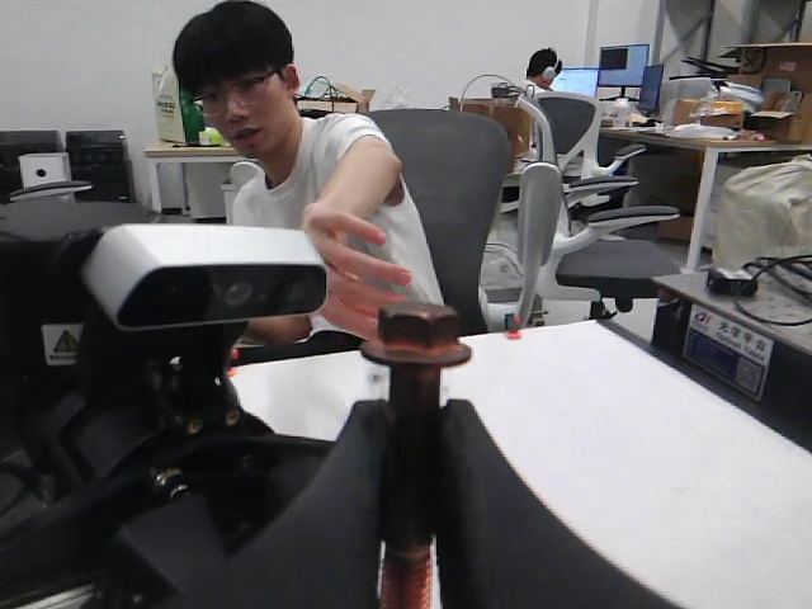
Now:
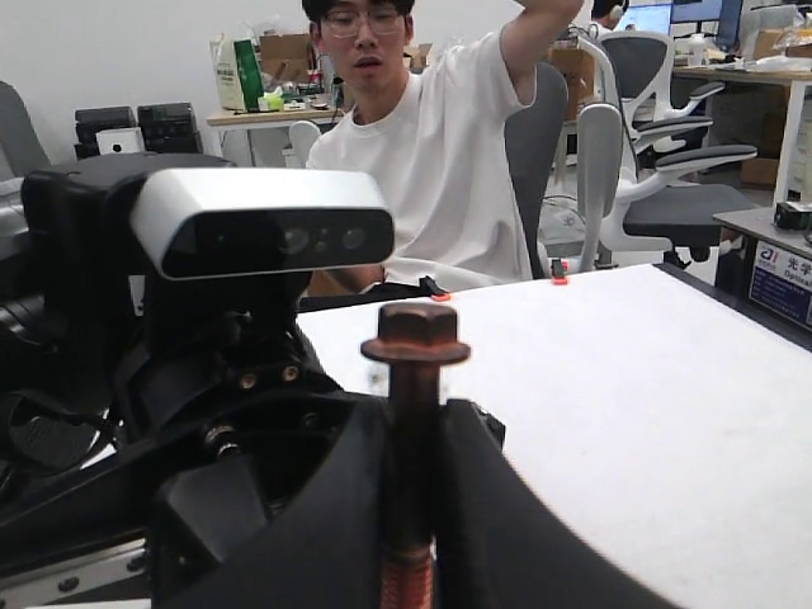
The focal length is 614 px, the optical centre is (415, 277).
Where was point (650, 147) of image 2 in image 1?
[579, 202]
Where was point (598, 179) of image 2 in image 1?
[537, 233]
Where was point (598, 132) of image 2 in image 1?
[539, 189]
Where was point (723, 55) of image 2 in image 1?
[645, 119]
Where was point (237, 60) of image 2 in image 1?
[180, 93]
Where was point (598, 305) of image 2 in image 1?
[548, 360]
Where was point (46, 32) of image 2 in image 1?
out of view
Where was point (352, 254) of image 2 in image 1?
moved
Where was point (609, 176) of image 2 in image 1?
[547, 231]
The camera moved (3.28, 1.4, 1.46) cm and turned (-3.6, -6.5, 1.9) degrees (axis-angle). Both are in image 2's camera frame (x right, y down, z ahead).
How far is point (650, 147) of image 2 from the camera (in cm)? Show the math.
In image 1: (579, 202)
Lens distortion: small
With the camera's turn undone = (579, 202) rotated by (3.6, 6.5, -1.9) degrees = (655, 152)
Shift in x = 655 − 650 = 5 px, too small to triangulate
Depth by eye ≈ 273.2 cm
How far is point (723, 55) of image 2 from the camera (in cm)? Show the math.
In image 1: (645, 119)
Lens distortion: small
With the camera's turn undone = (645, 119) rotated by (3.6, 6.5, -1.9) degrees = (727, 58)
Shift in x = 727 − 723 = 4 px, too small to triangulate
Depth by eye ≈ 368.2 cm
